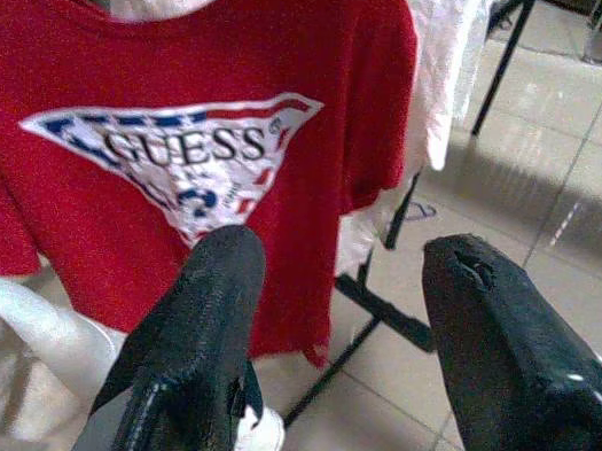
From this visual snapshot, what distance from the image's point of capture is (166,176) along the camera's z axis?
0.41 meters

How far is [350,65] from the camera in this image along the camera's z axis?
1.134 ft

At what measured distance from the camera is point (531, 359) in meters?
0.06

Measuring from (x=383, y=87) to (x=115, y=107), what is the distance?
211 mm

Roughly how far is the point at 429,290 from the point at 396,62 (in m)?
0.29

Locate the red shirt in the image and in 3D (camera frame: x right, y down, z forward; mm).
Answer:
(195, 109), at (-82, -90, 360)

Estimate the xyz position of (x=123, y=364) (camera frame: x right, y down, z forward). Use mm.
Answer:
(-24, 19, 64)

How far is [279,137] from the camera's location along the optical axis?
15.50 inches

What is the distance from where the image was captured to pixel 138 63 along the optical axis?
329 mm

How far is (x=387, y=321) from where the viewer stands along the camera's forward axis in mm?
949

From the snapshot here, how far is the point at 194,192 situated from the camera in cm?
42.4

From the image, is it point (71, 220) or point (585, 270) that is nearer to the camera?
point (71, 220)

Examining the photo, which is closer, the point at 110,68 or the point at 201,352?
the point at 201,352

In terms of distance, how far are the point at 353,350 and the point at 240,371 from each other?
2.869ft

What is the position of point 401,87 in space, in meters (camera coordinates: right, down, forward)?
(0.081, -0.110, 0.369)

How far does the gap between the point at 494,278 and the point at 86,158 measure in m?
0.40

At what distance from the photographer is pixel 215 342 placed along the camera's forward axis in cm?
6.7

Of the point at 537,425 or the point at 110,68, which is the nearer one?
the point at 537,425
